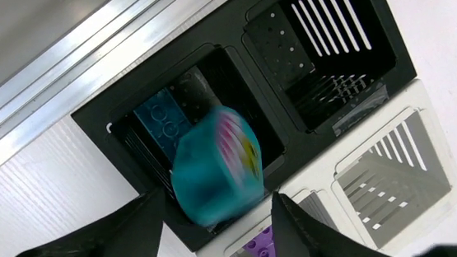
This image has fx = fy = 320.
[request] How far is the teal brick at pixel (x=161, y=122) from the end of the gripper fingers? Tell me briefly.
[reply] It measures 12.9cm.
[request] Estimate how far the adjoining white container at pixel (x=426, y=151) sits to the left or right of the gripper tips. Tell me briefly.
[reply] Around 15.0cm right.
[request] How far would the fingers have to move in a straight line to touch the purple brick at pixel (x=261, y=245)? Tell me briefly.
[reply] The fingertips are 12.2cm from the purple brick at pixel (x=261, y=245).
[request] How far the fingers are from the black container at pixel (x=97, y=125)? Tell me briefly.
[reply] Roughly 7.5cm.
[request] How much reach is still needed along the approach axis to get level with the adjoining white container at pixel (x=426, y=151)? Tell me briefly.
[reply] Close to 7.4cm.
